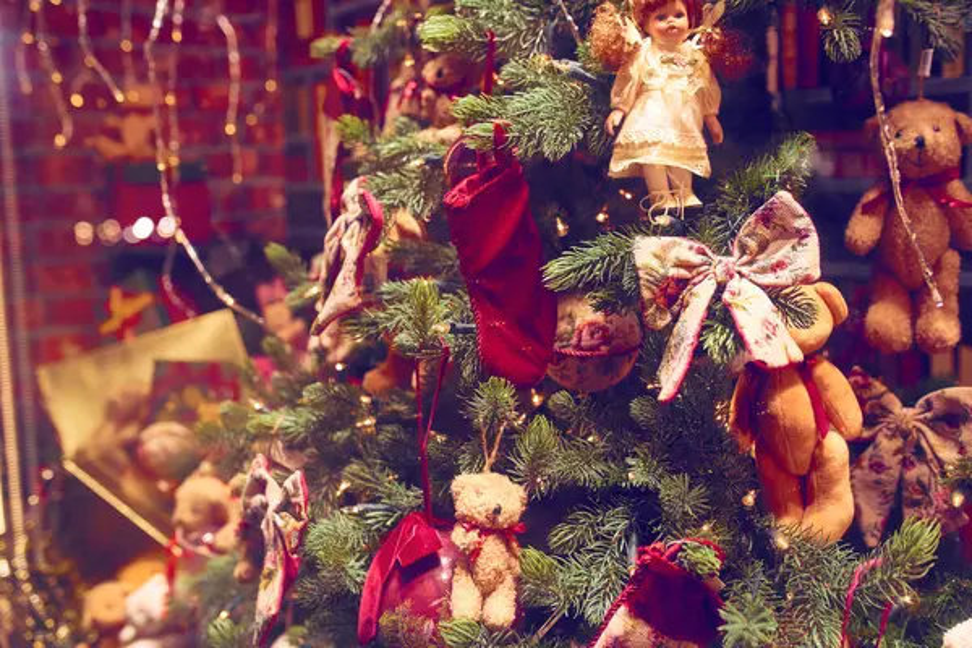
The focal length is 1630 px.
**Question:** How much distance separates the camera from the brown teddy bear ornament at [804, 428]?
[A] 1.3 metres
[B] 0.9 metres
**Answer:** [A] 1.3 metres

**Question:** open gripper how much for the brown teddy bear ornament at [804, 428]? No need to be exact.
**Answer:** 0.1 metres

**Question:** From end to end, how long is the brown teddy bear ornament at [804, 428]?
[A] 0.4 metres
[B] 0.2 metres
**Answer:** [B] 0.2 metres

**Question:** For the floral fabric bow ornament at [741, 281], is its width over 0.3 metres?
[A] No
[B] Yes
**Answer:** [A] No

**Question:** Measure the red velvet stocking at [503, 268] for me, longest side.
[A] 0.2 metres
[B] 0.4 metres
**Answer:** [A] 0.2 metres

